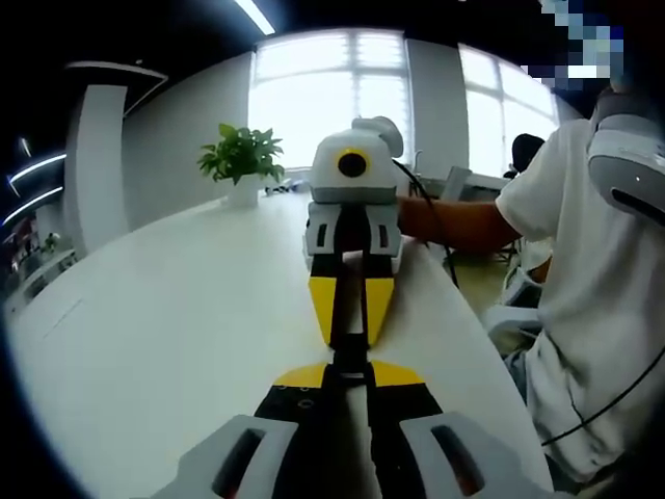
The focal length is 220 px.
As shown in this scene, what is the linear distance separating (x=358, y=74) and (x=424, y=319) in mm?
2525

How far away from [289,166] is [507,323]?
228.2 cm

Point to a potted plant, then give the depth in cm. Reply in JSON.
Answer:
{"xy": [241, 158], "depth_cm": 69.7}

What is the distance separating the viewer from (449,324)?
0.501ft

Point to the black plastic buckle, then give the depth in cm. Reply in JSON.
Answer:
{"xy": [350, 365], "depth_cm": 12.3}

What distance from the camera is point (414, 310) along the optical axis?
0.573 ft

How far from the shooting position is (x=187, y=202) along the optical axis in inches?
83.24

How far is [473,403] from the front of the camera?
0.282 ft

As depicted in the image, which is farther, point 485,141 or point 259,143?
point 485,141

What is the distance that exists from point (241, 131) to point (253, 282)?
80.9 centimetres

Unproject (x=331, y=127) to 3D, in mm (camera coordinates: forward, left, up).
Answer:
(1966, 97, 1349)

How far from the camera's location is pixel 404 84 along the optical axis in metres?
1.719

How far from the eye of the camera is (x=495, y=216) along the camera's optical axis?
280 mm

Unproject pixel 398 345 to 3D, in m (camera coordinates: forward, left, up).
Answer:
(0.138, -0.039, -0.059)

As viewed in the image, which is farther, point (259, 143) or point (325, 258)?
point (259, 143)

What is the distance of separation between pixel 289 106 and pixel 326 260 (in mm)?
2409

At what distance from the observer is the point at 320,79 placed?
1747mm

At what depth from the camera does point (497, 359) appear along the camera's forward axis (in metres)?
0.112

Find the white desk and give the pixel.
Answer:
(156,344)

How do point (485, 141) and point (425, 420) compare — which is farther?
point (485, 141)
